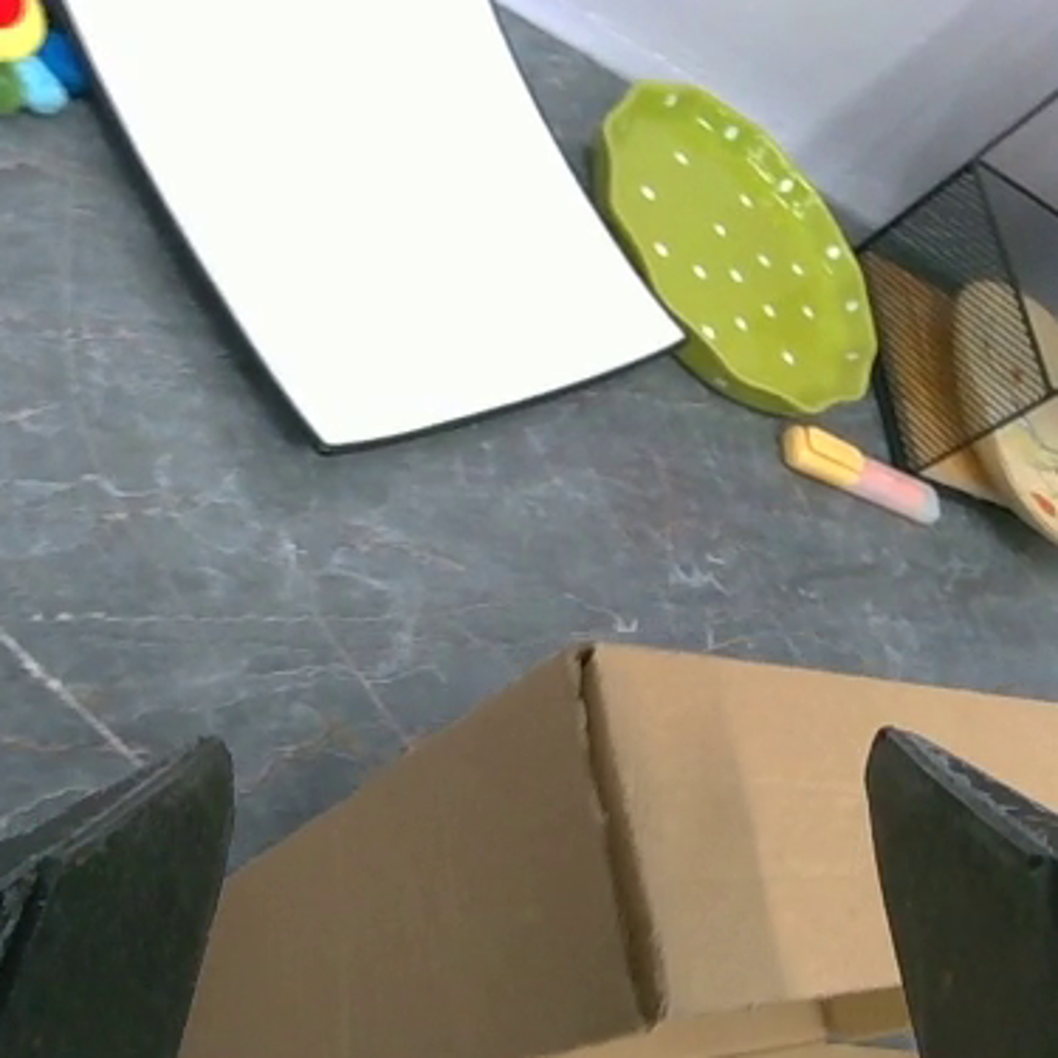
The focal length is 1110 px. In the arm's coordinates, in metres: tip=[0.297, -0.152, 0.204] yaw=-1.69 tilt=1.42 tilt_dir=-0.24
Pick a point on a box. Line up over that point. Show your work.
Box: pixel (534, 1008)
Going straight down, the gripper lands at: (104, 979)
Gap right in the picture ≈ 0.020 m
Gap up in the picture ≈ -0.026 m
Picture right, in the arm's axes = (cos(yaw), sin(yaw)) = (cos(-1.69), sin(-1.69)) = (-0.119, -0.993)
Picture up, in the arm's axes = (-sin(yaw), cos(yaw)) = (0.993, -0.119)
Move = gap right × picture right + gap up × picture up = 0.020 × (-0.119, -0.993) + (-0.026) × (0.993, -0.119) = (-0.028, -0.017) m
Goal = tip + move = (0.297, -0.152) + (-0.028, -0.017) = (0.269, -0.169) m
Length of the move = √((-0.028)² + (-0.017)²) = 0.033 m
Lined up to begin with (within 0.02 m)? 0.033 ≥ 0.02, so no
